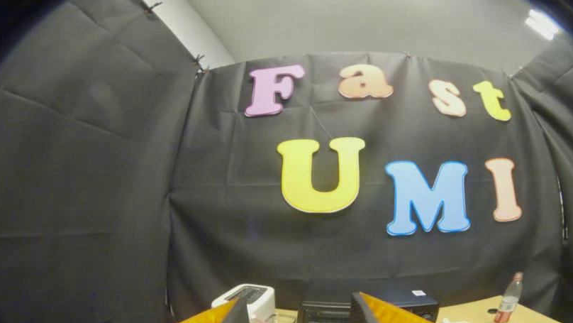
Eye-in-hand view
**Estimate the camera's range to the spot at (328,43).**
2.155 m.

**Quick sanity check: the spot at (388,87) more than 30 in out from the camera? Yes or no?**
Yes.

